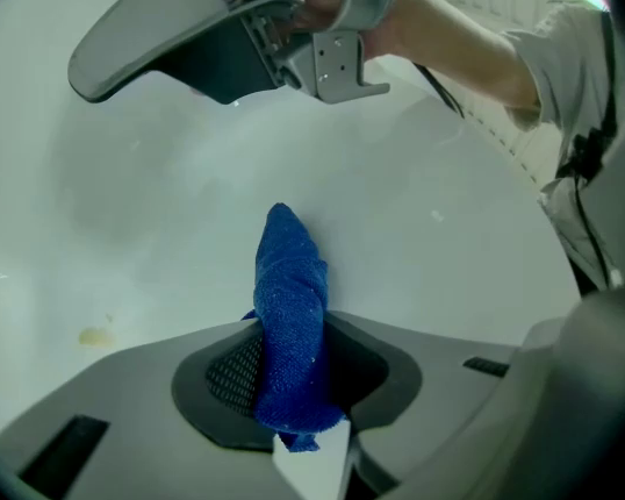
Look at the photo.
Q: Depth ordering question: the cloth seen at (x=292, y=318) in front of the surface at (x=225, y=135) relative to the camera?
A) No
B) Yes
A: B
